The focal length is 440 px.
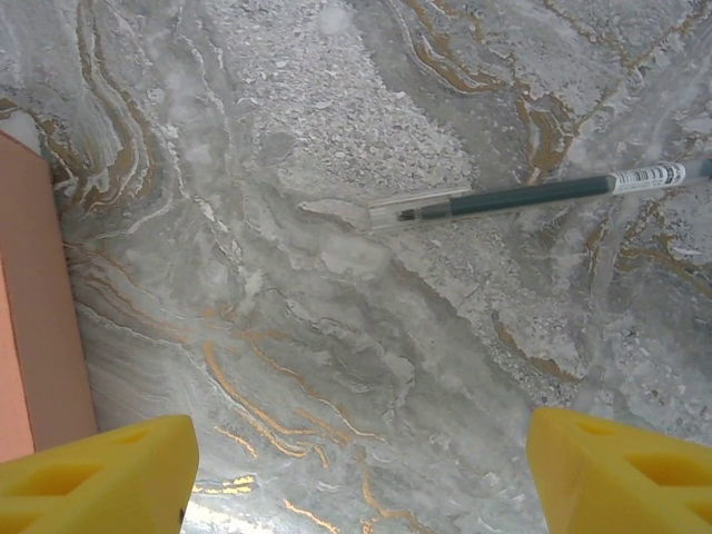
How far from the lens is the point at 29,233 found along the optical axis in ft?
0.442

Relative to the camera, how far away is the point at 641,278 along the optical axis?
160 mm

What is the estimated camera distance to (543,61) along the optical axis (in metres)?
0.168

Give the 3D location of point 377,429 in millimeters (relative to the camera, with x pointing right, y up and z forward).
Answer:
(7, -58, 153)

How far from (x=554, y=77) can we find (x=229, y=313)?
6.00 inches

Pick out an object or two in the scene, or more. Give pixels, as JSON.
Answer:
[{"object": "clear cap", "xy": [385, 214]}]

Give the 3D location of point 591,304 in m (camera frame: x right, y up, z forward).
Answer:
(0.086, -0.014, 0.159)

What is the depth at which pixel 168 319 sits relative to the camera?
0.156m

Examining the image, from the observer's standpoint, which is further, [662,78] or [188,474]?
[662,78]

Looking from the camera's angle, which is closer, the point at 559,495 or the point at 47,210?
the point at 559,495

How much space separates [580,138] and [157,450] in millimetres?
171

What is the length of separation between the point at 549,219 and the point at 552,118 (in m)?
0.040

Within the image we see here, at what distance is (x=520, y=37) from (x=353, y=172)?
3.36 inches

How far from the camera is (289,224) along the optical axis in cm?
16.0

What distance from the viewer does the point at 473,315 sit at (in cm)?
15.8

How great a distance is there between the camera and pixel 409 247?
0.160 meters

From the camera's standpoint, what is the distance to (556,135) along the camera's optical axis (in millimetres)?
165
